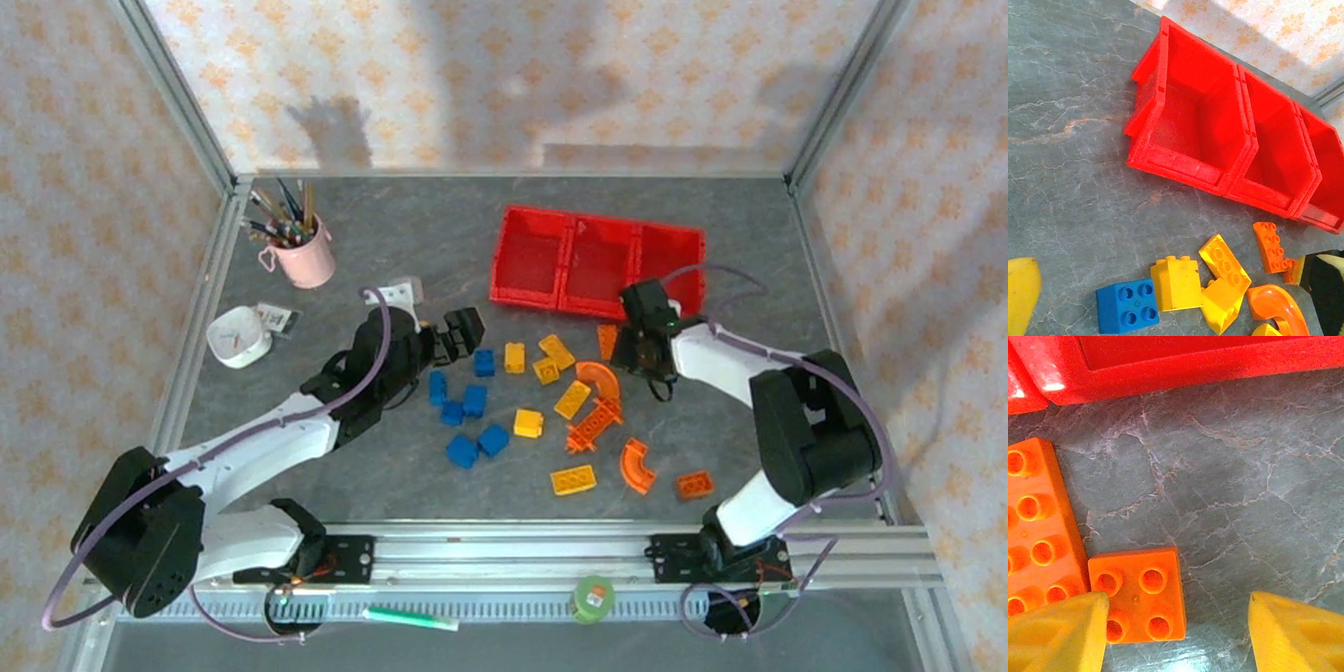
**Please estimate the fingertips' distance from the blue brick at (x=1127, y=306).**
121 mm from the fingertips.

**Compute the left/right, up/down and forward/back components of the move to the yellow brick at (x=1174, y=282), in the hand frame.**
Head 2 mm right, 113 mm down and 95 mm forward.

